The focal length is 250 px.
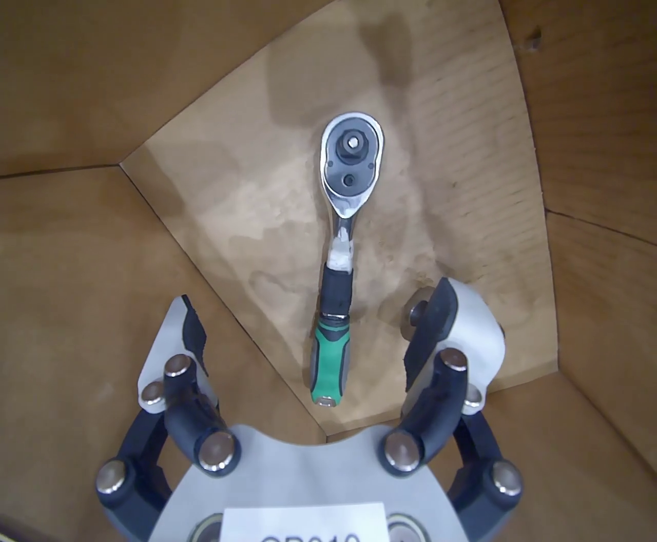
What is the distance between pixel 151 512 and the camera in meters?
0.06

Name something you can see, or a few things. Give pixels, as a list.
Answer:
- green handle (327,359)
- ratchet wrench (352,163)

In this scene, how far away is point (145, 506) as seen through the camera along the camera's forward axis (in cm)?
6.0
